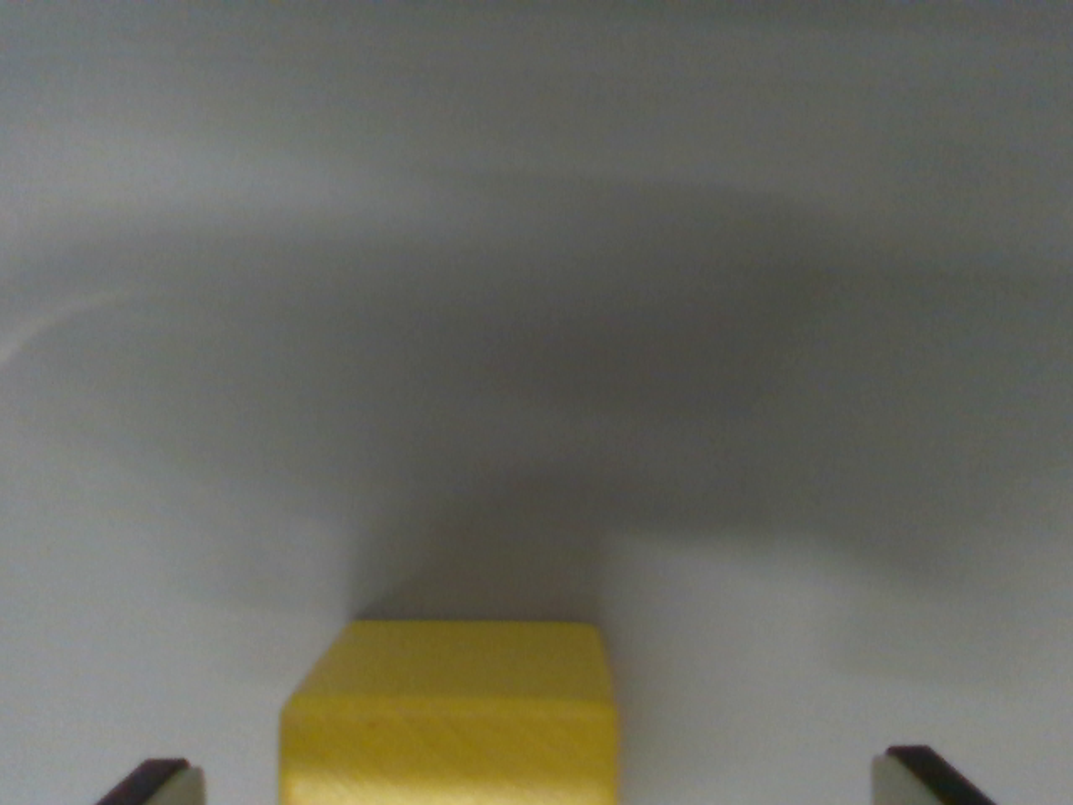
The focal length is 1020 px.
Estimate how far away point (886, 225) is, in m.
0.18
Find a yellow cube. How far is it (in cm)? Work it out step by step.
Pixel: (419, 711)
Endpoints: (284, 712), (614, 712)
Size in pixels = 614 − 284 = 330 px
Actual size ≈ 4.4 cm
Distance from the camera = focal length × actual size / size in pixels = 1020 × 4.4 / 330 = 13.6 cm
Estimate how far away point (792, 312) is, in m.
0.18
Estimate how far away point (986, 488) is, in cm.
17.8
